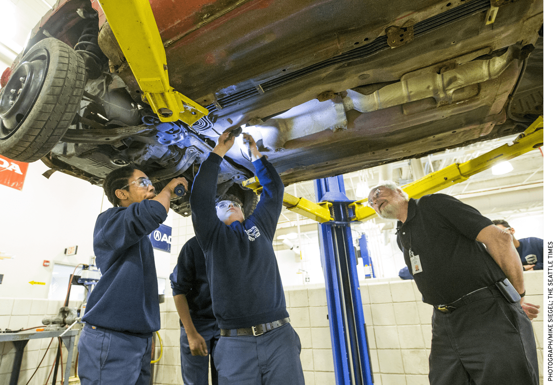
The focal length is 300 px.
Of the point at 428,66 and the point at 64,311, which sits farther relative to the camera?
the point at 64,311

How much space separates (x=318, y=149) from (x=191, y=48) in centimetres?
120

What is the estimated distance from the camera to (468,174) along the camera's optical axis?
247cm

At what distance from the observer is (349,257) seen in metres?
3.26

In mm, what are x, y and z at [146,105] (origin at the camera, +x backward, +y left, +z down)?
(-1588, 707, -465)

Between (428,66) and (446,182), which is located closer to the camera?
(428,66)

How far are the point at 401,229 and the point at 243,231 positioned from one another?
1.17 m

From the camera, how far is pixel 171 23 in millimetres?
1258

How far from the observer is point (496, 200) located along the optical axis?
28.2ft

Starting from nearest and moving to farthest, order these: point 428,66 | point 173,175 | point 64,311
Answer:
1. point 428,66
2. point 173,175
3. point 64,311

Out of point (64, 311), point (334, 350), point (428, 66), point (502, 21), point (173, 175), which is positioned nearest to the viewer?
point (502, 21)

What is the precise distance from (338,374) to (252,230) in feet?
7.05

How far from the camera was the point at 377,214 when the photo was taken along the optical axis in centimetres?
253

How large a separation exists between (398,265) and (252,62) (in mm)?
14258

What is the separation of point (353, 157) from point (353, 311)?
5.65ft

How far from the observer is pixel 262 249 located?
5.46 ft

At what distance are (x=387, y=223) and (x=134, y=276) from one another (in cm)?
849

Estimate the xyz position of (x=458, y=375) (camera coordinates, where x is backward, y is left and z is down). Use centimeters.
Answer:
(-167, -101, 103)

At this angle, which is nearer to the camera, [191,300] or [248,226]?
[248,226]

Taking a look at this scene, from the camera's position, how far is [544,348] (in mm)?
686

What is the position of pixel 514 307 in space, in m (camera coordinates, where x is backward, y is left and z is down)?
(-1.58, -1.25, 0.61)

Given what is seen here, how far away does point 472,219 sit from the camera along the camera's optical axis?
1.72 m

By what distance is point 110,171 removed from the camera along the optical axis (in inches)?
84.0
